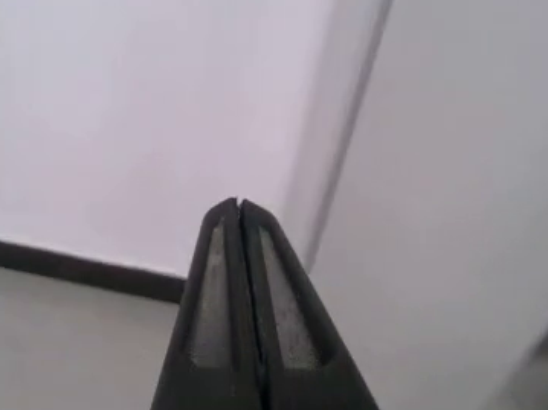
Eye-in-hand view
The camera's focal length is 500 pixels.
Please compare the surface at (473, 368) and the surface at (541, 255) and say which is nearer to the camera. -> The surface at (541, 255).
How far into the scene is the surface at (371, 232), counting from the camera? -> Approximately 40.7cm.
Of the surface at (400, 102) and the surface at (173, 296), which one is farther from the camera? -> The surface at (173, 296).
